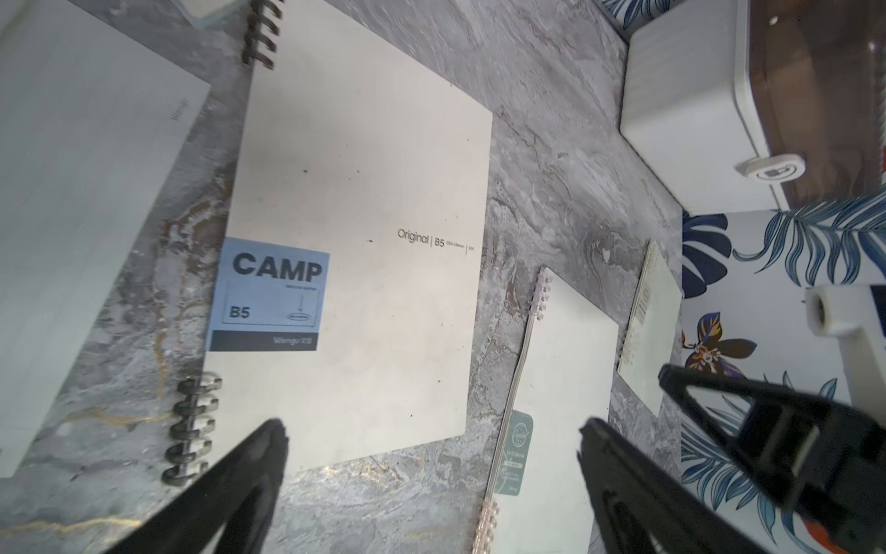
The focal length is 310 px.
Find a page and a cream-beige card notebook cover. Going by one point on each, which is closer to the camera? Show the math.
Page: pixel (99, 108), depth ≈ 14.0 cm
Cream-beige card notebook cover: pixel (339, 337), depth ≈ 19.9 cm
Depths: 14.0 < 19.9
Closer to the camera: page
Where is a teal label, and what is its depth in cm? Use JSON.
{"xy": [515, 451], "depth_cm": 29.6}
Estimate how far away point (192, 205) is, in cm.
15.8
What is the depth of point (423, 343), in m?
0.234
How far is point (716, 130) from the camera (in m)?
0.388
